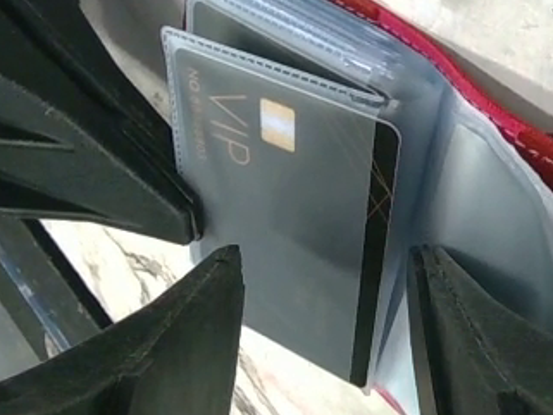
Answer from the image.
Q: Tell me which of the surface at x=336, y=291 and the surface at x=111, y=371 sits nearer to the lens.
A: The surface at x=111, y=371.
Q: Can you tell how far the surface at x=85, y=124 is from the camera?
A: 164 mm.
Q: Tell me the distance between the surface at x=336, y=291 and the surface at x=466, y=37.
A: 68 mm.
Q: the depth at the surface at x=512, y=174?
A: 120 mm.
Q: Estimate depth: the surface at x=466, y=37.
A: 126 mm.
